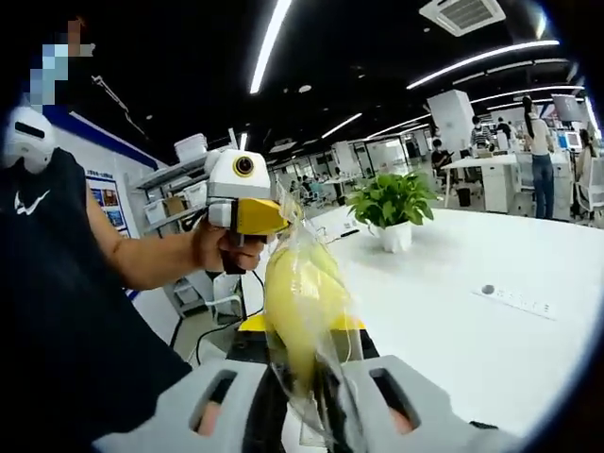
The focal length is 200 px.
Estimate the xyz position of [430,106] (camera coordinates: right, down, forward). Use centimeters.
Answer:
(348.9, -319.9, 391.4)

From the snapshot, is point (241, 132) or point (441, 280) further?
point (241, 132)

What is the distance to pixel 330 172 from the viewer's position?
5534 mm

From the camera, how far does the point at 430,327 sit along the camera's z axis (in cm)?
35.2

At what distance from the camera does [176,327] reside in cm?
189.5

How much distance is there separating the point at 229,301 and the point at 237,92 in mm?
2925

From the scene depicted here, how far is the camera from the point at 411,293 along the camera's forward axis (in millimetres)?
498

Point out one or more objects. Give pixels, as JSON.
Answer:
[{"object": "bagged silicone block", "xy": [294, 302]}]

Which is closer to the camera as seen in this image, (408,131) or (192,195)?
(192,195)

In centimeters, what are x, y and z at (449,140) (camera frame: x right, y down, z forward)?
(383.8, -217.3, 383.7)

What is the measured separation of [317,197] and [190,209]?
406.9 centimetres

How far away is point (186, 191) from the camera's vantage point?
6.508 feet

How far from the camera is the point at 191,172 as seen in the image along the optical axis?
7.883 feet

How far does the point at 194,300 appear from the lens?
2.30m

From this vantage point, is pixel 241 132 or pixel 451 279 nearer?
pixel 451 279

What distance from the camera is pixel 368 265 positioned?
2.457ft

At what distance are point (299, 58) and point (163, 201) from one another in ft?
8.40

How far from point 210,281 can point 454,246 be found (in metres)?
1.67
